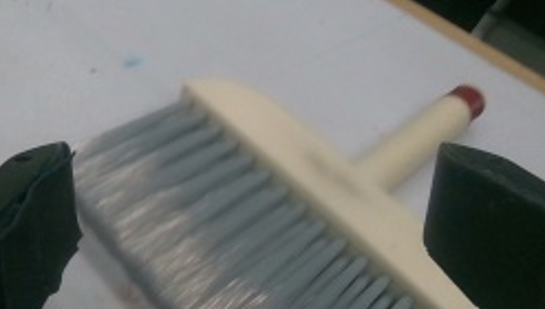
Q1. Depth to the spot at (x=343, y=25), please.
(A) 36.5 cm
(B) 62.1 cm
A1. (A)

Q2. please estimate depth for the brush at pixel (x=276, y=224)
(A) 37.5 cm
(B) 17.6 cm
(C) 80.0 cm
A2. (B)

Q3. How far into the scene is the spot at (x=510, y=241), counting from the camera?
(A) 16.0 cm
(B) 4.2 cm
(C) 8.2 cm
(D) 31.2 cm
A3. (C)

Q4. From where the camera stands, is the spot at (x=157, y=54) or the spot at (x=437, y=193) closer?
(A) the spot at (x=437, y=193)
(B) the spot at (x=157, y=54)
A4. (A)

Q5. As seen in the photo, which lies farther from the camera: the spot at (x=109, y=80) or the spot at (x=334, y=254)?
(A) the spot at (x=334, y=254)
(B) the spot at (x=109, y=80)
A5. (B)

